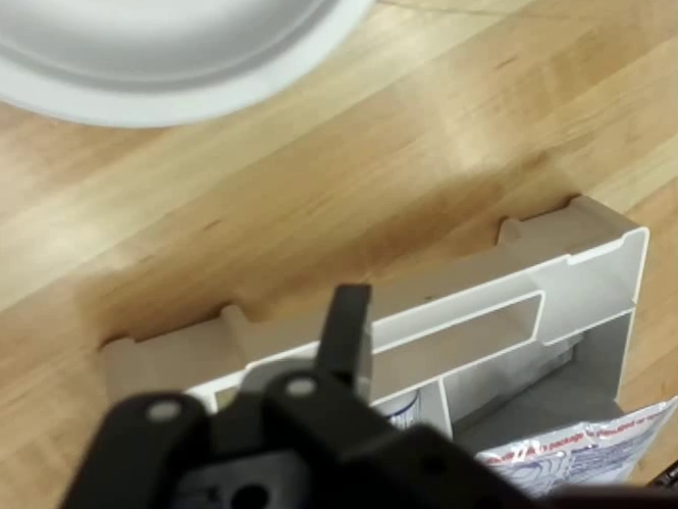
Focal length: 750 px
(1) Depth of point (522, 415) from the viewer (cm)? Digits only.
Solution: 36.3
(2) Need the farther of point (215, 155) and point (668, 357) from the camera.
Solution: point (668, 357)
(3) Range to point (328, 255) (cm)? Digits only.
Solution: 30.1
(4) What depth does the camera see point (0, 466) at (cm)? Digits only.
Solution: 29.0
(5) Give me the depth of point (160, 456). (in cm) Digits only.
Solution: 10.1
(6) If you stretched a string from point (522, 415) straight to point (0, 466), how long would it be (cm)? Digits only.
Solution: 22.3
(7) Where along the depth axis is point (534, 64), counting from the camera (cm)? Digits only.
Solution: 29.5
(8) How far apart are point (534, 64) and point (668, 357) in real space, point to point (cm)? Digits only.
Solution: 24.0
